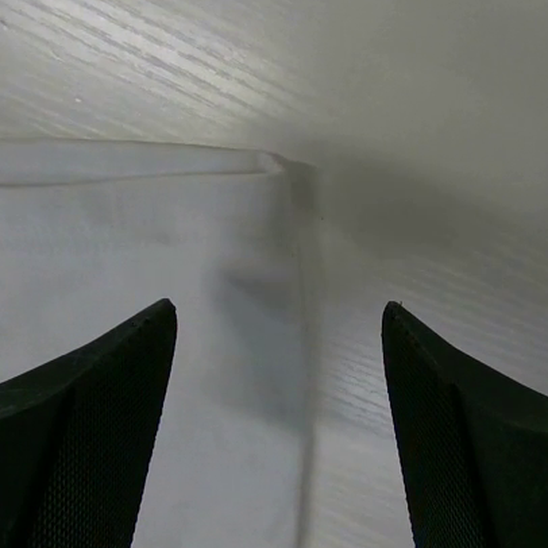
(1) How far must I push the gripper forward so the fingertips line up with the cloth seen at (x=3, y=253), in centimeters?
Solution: 2.9
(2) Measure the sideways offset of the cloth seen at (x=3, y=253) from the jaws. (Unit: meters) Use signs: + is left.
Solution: 0.094
